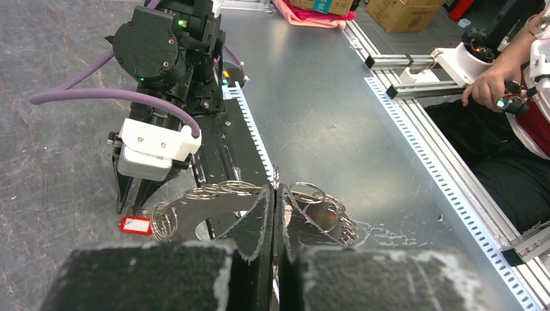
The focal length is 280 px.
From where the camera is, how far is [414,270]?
32mm

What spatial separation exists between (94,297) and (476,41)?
0.96 metres

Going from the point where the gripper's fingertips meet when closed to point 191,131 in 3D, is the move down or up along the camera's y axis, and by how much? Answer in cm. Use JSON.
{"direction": "up", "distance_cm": 4.4}

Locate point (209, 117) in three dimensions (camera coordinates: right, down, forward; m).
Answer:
(-0.129, -0.071, 0.513)

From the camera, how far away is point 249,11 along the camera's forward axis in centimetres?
75.2

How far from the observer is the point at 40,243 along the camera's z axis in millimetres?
338

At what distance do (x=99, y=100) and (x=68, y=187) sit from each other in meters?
0.17

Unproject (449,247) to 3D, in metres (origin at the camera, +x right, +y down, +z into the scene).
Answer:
(0.305, 0.164, 0.499)

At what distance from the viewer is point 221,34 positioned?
46.3 centimetres

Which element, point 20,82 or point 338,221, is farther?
point 20,82

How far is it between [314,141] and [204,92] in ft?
0.76

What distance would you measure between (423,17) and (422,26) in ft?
0.48

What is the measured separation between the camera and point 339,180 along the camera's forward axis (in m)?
0.52

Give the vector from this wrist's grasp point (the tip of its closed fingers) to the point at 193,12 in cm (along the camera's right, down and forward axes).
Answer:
(-9.8, -18.6, 17.5)

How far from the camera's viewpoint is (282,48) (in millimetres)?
697

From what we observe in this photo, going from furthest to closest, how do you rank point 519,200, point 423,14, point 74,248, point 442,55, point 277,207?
point 423,14
point 442,55
point 519,200
point 74,248
point 277,207

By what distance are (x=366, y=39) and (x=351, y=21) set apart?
0.08 metres

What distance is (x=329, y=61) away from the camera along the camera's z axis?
2.378 feet

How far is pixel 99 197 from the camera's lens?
386 millimetres

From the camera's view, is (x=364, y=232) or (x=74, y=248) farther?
(x=364, y=232)

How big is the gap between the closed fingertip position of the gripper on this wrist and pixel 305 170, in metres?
0.36

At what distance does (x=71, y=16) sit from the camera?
0.56 meters

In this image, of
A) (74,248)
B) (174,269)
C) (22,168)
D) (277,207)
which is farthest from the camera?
(22,168)

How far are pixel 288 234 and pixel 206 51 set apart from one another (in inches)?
12.77

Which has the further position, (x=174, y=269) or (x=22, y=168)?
(x=22, y=168)

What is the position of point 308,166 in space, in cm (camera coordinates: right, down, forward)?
(5.3, 1.9, 51.2)

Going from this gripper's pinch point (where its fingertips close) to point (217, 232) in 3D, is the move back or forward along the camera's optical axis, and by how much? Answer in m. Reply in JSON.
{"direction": "forward", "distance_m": 0.255}
